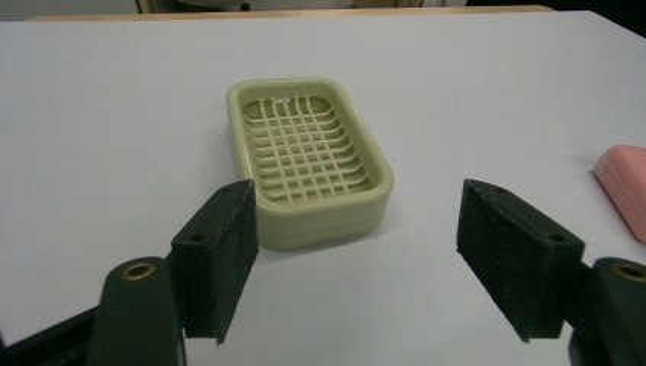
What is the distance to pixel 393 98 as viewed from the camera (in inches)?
11.93

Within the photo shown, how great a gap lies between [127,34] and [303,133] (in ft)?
0.755

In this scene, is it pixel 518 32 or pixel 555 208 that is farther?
pixel 518 32

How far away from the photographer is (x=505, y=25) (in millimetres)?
458

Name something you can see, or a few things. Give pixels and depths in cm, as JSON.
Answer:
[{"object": "soap dish", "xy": [308, 157], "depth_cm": 21.7}]

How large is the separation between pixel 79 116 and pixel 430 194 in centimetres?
25.6

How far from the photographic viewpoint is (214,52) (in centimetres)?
31.8

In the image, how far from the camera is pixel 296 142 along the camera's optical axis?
228 mm

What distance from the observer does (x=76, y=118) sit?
23.6 centimetres

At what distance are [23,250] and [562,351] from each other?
27.9cm

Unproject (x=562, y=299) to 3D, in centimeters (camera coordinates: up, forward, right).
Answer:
(-2.5, 6.9, 5.1)

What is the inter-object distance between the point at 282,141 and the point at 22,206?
15.3cm

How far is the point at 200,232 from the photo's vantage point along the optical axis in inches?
2.80

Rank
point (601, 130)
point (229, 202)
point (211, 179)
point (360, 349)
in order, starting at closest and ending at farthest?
point (229, 202) < point (360, 349) < point (211, 179) < point (601, 130)

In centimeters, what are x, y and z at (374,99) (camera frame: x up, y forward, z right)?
(7.5, 29.7, 4.6)

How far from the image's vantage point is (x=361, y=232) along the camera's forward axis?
7.78 inches

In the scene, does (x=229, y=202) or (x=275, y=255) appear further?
(x=275, y=255)

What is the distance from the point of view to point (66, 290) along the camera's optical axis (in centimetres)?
15.7
